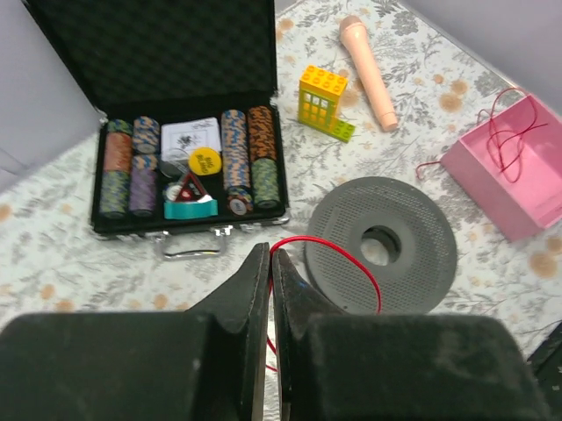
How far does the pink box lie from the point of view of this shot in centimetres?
Maybe 51.2 cm.
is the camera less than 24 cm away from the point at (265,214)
no
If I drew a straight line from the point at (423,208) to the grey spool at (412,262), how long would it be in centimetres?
I'd say 8.0 cm.
